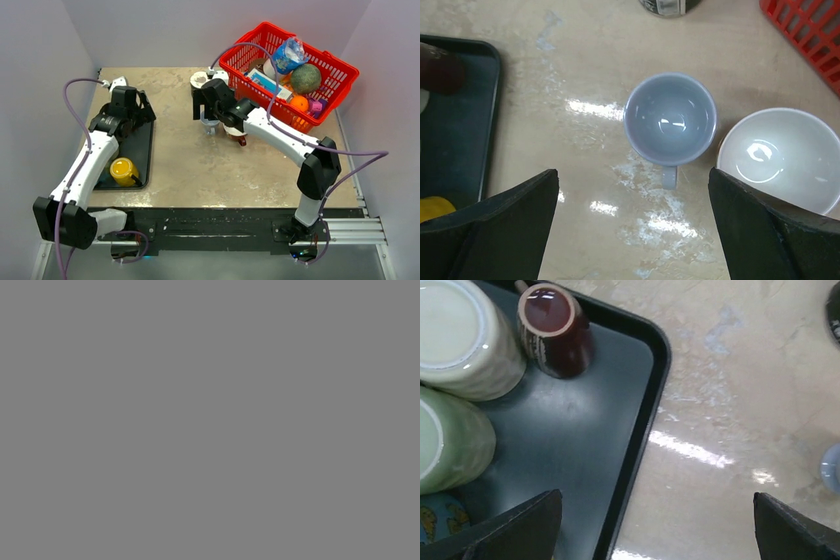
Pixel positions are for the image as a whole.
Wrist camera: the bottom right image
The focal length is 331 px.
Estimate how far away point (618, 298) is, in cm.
34.7
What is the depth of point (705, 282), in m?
0.37
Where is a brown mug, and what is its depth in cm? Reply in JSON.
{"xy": [555, 325], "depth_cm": 25.1}
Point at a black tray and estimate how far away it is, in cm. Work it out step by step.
Position in the image: (601, 418)
Opposite edges: (498, 447), (630, 488)
Size in the image = √((630 − 498)² + (488 − 447)²) = 138 px
Physical size ≈ 13.7 cm
Distance = focal length × physical size / size in the image = 331 × 13.7 / 138 = 32.9 cm
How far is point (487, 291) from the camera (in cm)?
32.0
